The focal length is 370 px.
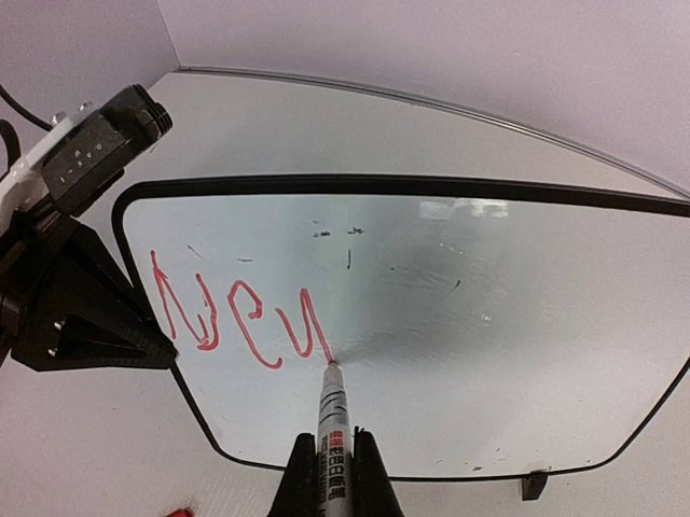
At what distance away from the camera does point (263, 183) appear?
0.121 m

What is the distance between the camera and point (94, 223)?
41.0cm

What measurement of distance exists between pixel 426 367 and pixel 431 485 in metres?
0.149

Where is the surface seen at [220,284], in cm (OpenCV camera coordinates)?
(-4.7, 1.0, 14.5)

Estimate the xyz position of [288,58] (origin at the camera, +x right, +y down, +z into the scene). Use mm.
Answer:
(-80, -334, 548)

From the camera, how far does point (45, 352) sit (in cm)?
13.9

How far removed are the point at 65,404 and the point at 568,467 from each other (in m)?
0.453

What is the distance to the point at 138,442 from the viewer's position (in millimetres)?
269

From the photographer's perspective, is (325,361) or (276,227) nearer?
(276,227)

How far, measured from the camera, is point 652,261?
0.112m

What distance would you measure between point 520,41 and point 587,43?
0.087m

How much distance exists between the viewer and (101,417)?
0.921 feet

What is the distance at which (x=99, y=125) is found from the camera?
4.09 inches

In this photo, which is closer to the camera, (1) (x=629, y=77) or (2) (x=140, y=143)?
(2) (x=140, y=143)

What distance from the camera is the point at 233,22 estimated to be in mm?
521

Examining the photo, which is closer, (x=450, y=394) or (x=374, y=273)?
(x=374, y=273)

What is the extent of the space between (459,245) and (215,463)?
0.259m

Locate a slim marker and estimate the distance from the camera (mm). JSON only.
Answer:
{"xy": [332, 414], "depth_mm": 98}
